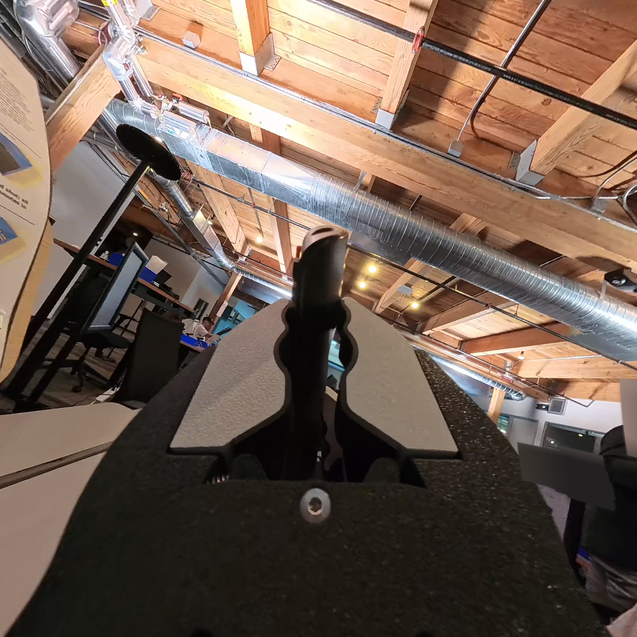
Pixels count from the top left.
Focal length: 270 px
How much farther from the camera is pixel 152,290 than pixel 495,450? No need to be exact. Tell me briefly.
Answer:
Behind pixel 495,450, at a greater camera distance, sits pixel 152,290, by 2.4 m.
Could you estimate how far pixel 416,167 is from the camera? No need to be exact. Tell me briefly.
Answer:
Looking through the camera, pixel 416,167 is about 2.2 m away.
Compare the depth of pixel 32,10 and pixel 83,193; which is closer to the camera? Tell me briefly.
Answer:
Depth-wise, of pixel 32,10 and pixel 83,193, the nearer is pixel 32,10.
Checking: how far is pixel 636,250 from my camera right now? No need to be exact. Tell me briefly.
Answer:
Pixel 636,250 sits 2.2 m from the camera.
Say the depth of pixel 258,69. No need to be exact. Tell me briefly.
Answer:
Measured from the camera, pixel 258,69 is 2.3 m away.
